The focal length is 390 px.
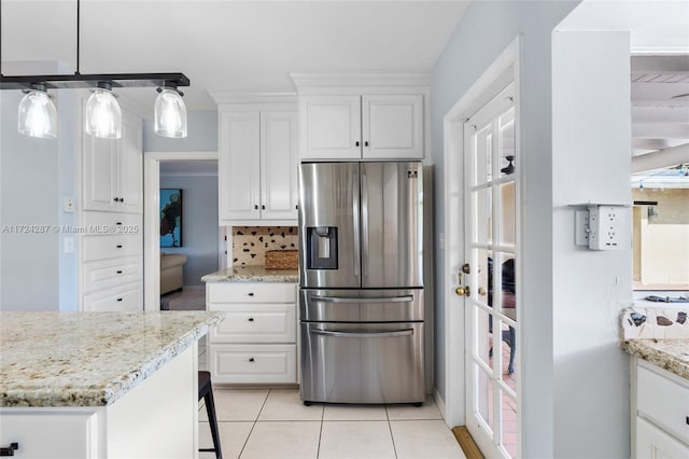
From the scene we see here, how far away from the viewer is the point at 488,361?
203cm

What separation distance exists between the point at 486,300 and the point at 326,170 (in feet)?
4.20

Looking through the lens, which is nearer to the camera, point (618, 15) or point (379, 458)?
point (618, 15)

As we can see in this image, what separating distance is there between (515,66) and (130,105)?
308 cm

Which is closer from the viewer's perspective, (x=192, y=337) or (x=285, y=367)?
(x=192, y=337)

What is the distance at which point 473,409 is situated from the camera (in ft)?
7.41

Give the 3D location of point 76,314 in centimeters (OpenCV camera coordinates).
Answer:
(-108, 34, 159)

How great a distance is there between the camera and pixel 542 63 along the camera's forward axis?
1.29 metres

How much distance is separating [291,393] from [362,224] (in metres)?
1.38

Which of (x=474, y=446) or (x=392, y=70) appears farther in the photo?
(x=392, y=70)

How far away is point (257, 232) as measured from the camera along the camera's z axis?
12.1ft

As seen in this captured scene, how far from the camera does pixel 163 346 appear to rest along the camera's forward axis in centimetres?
115

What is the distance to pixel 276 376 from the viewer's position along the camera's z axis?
9.59 feet

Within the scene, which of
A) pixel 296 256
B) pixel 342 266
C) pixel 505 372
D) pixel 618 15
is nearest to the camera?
pixel 618 15

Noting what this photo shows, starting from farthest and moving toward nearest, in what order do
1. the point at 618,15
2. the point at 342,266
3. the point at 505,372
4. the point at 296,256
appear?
the point at 296,256
the point at 342,266
the point at 505,372
the point at 618,15

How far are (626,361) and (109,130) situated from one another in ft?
6.34

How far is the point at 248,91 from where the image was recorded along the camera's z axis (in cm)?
309

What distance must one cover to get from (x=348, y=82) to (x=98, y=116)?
5.84 feet

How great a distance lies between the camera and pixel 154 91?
3066 millimetres

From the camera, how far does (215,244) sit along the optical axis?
817 centimetres

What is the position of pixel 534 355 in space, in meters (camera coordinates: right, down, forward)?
(0.66, 0.43, 1.36)

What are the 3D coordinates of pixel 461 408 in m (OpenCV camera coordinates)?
(0.70, 1.08, 2.36)

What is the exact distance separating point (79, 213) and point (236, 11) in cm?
180
